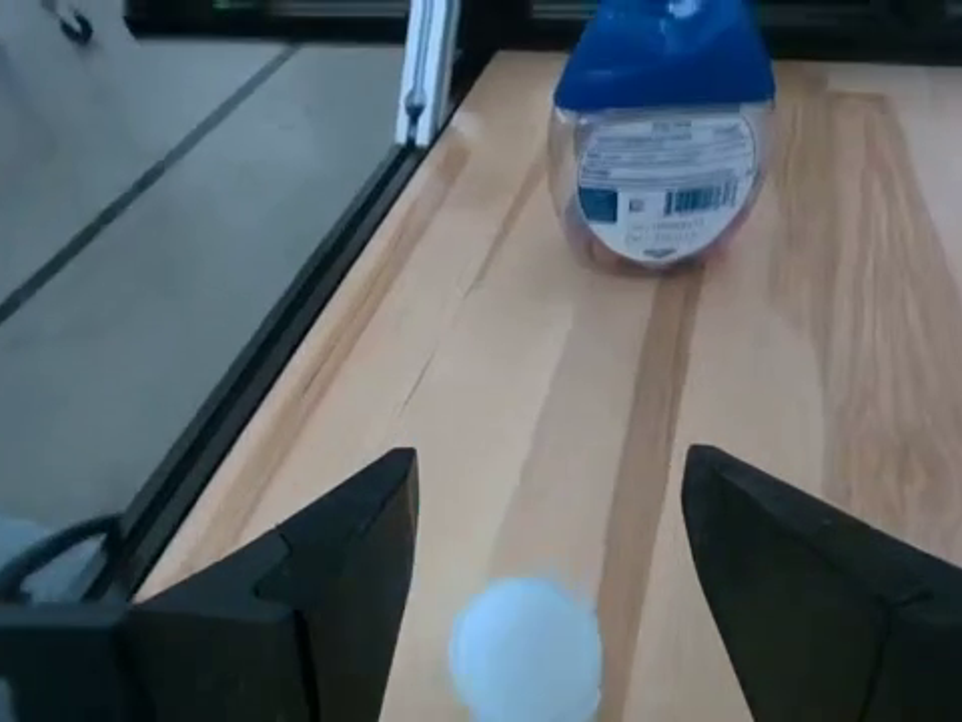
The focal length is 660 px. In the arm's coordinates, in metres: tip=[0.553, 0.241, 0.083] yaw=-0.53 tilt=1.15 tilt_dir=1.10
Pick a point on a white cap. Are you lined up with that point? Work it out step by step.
White cap: pixel (526, 642)
Going straight down, the gripper lands at: (577, 662)
Error right in the image ≈ -0.007 m
Error up in the image ≈ -0.019 m (measured parallel to the ground, though from here the point appears above the landing spot)
Image right, in the arm's axes = (cos(yaw), sin(yaw)) = (cos(-0.53), sin(-0.53)) = (0.863, -0.506)
Image up, in the arm's axes = (-sin(yaw), cos(yaw)) = (0.506, 0.863)
Move = error right × image right + error up × image up = -0.007 × (0.863, -0.506) + (-0.019) × (0.506, 0.863) = (-0.016, -0.013) m
New position = tip + move = (0.553, 0.241) + (-0.016, -0.013) = (0.537, 0.228) m
Distance to move = √((-0.016)² + (-0.013)²) = 0.021 m
Lined up (within 0.02 m)? 0.021 ≥ 0.02, so no
